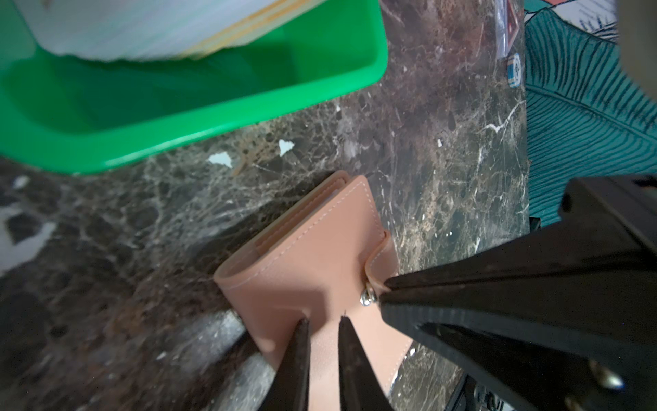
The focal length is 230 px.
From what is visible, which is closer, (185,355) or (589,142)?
(185,355)

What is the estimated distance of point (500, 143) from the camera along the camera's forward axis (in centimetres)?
29.7

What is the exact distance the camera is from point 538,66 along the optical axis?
410 millimetres

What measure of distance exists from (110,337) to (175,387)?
0.028 m

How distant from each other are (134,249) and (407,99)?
169 mm

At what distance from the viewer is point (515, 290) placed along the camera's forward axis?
7.2cm

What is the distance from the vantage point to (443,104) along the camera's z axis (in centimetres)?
19.6

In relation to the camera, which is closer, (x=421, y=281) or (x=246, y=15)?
(x=246, y=15)

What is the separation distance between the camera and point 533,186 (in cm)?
46.4

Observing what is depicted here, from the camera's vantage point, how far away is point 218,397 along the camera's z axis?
0.088 m

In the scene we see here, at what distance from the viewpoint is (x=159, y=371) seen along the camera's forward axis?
76 millimetres

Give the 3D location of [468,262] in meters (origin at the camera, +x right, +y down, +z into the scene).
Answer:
(0.056, 0.022, 0.087)

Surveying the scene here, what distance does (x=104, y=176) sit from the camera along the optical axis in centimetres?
6.6

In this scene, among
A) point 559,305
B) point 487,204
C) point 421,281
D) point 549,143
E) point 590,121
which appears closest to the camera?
point 559,305

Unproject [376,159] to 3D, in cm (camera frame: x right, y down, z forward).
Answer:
(3.4, -2.2, 14.3)

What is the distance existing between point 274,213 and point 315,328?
0.158ft

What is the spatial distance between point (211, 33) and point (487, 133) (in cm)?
30.2

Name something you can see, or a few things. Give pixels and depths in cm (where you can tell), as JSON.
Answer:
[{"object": "credit cards", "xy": [142, 25], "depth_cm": 5.5}, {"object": "metal snap", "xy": [368, 297], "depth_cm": 11.5}, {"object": "round poker chip", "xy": [513, 69], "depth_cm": 29.8}, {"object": "green tray", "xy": [249, 89]}]
